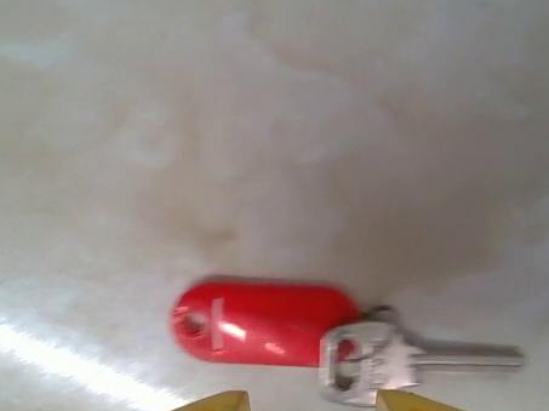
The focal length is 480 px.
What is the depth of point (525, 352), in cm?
12.7
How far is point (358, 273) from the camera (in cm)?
12.3
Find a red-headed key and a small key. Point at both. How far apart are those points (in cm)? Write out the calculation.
Red-headed key: pixel (228, 321), depth ≈ 12.2 cm
Small key: pixel (384, 361), depth ≈ 12.7 cm
Offset in the image plane ≈ 4.2 cm
Depth offset = 12.7 - 12.2 = 0.5 cm
Total distance = sqrt(offset in the image plane^2 + depth offset^2) = sqrt(4.2^2 + 0.5^2) = 4.2 cm
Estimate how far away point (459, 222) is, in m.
0.121
